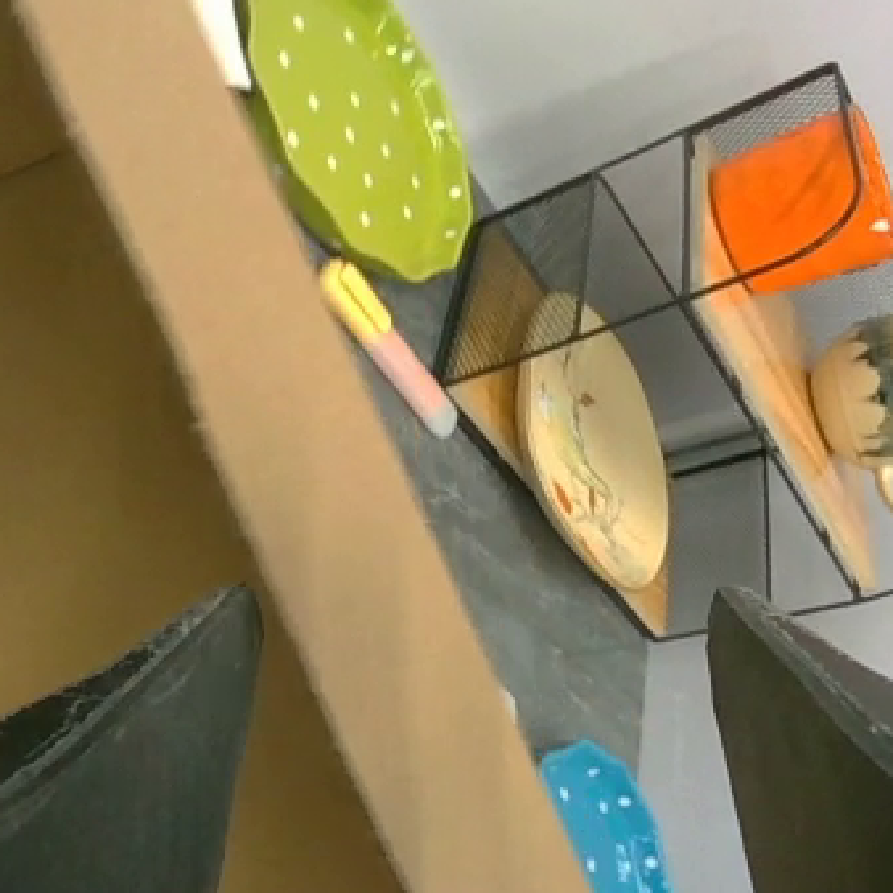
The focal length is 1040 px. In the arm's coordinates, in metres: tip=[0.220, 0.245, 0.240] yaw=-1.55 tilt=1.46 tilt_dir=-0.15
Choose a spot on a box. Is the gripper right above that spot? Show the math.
Box: pixel (9, 394)
Where the gripper would land: (334, 643)
Offset right in the image ~ -0.019 m
Offset up in the image ~ 0.066 m
Image right, in the arm's axes = (cos(yaw), sin(yaw)) = (cos(-1.55), sin(-1.55)) = (0.021, -1.000)
Image up, in the arm's axes = (-sin(yaw), cos(yaw)) = (1.000, 0.021)
Move = offset right * image right + offset up * image up = -0.019 * (0.021, -1.000) + 0.066 * (1.000, 0.021) = (0.066, 0.020) m
Target = tip + move = (0.220, 0.245) + (0.066, 0.020) = (0.286, 0.265) m
Length of the move = sqrt(0.066**2 + 0.020**2) = 0.069 m
Lined up (within 0.02 m)? 0.069 >= 0.02, so no
